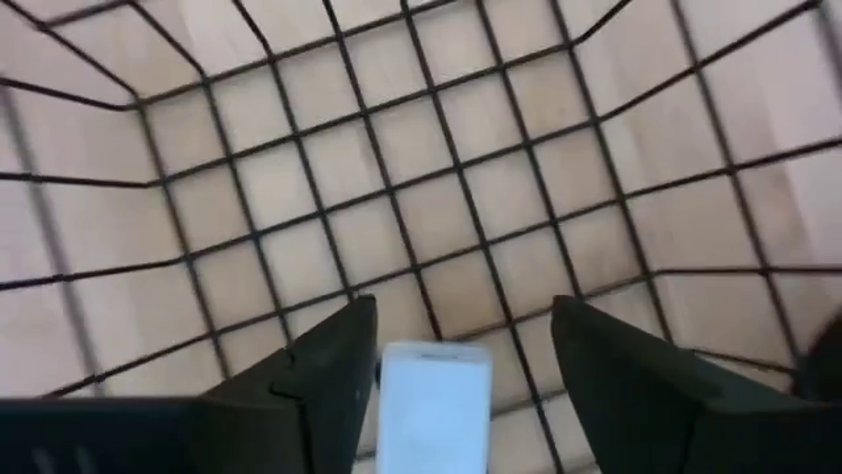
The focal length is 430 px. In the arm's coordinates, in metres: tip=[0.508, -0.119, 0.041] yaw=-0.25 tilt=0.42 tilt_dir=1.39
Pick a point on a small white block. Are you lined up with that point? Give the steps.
Small white block: pixel (434, 404)
Spot straight below the gripper: (456, 299)
Offset right in the picture ~ -0.008 m
Offset up in the picture ~ -0.027 m
Picture right, in the arm's axes = (cos(yaw), sin(yaw)) = (cos(-0.25), sin(-0.25)) = (0.969, -0.247)
Picture up, in the arm's axes = (-sin(yaw), cos(yaw)) = (0.247, 0.969)
Move = offset right * picture right + offset up * picture up = -0.008 * (0.969, -0.247) + (-0.027) * (0.247, 0.969) = (-0.014, -0.024) m
New position = tip + move = (0.508, -0.119) + (-0.014, -0.024) = (0.494, -0.143) m
Length of the move = sqrt((-0.014)**2 + (-0.024)**2) = 0.028 m
Lined up (within 0.02 m)? 0.028 >= 0.02, so no
